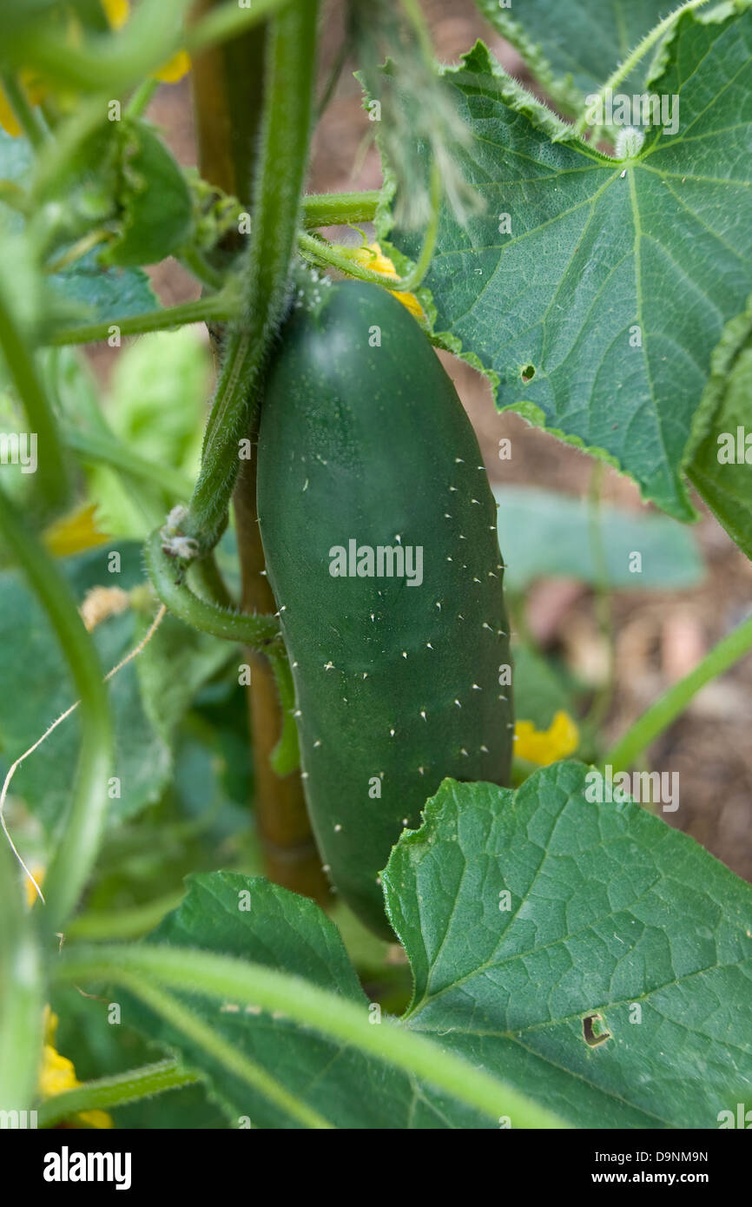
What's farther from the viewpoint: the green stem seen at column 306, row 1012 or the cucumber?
the cucumber
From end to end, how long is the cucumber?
150 mm
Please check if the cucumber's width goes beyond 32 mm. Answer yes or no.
yes
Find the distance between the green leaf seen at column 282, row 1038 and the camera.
351 mm
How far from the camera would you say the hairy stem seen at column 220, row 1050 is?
338 mm
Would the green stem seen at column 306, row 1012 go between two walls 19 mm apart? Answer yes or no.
yes
